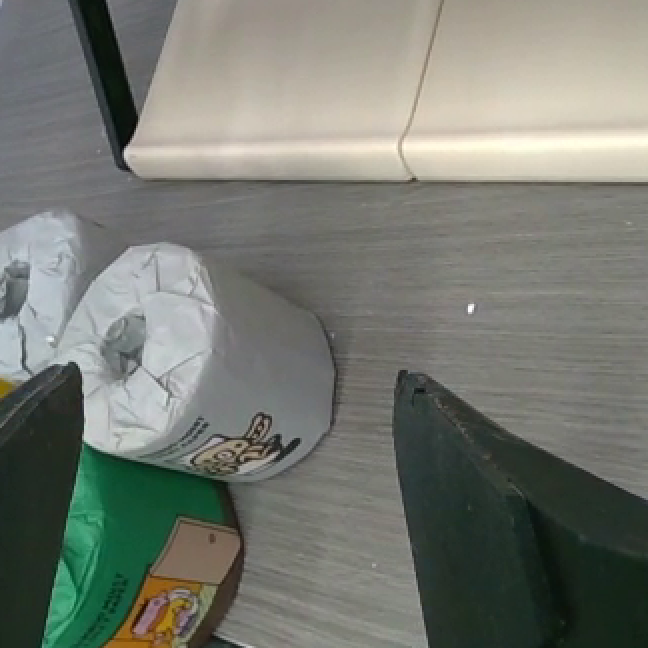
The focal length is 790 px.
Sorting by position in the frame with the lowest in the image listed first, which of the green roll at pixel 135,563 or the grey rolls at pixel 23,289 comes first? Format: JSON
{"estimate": "the green roll"}
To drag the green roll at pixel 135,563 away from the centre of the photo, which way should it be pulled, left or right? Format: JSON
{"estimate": "left"}
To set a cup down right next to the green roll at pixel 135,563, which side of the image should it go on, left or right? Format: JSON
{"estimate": "left"}
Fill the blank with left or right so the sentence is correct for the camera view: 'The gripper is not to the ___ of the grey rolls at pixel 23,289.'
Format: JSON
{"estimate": "left"}
